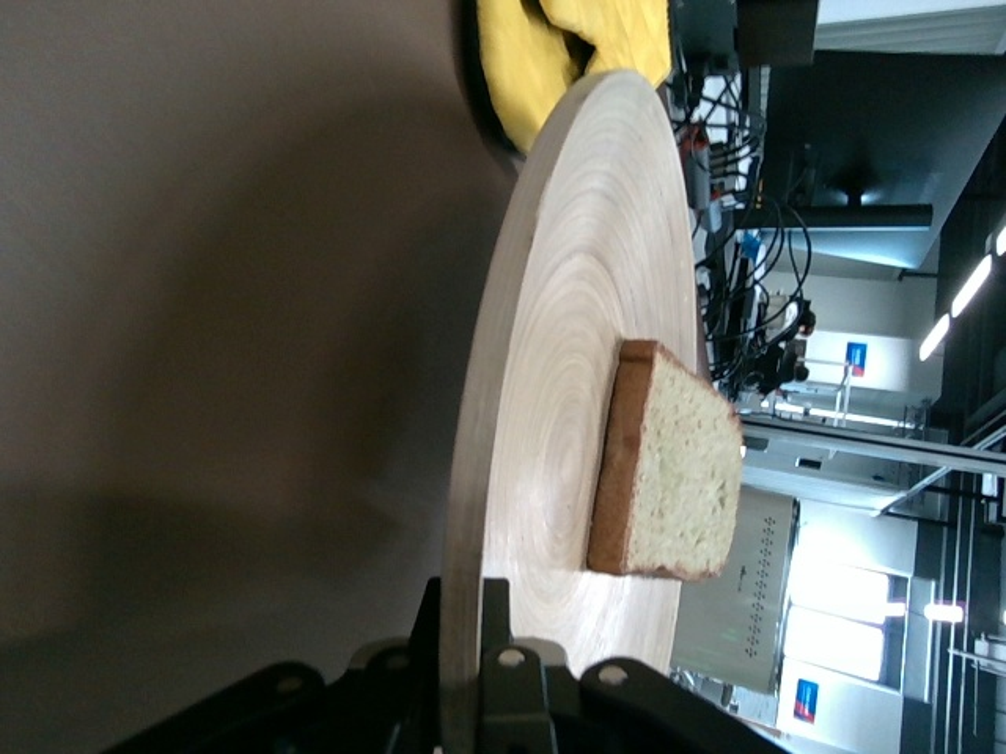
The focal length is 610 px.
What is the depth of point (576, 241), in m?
0.228
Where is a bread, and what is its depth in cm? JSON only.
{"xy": [668, 479], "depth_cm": 30.5}
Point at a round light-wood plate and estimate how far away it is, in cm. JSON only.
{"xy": [591, 259], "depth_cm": 24.4}
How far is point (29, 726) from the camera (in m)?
0.127
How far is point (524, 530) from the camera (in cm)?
21.5
